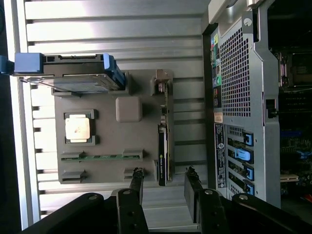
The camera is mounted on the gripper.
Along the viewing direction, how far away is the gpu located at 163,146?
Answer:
around 28.4 cm
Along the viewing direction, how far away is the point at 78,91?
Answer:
around 32.4 cm
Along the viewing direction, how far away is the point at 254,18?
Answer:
around 21.1 cm
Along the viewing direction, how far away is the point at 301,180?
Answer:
around 35.2 cm
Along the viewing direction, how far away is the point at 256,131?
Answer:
around 21.3 cm
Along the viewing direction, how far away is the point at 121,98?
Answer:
around 21.6 cm
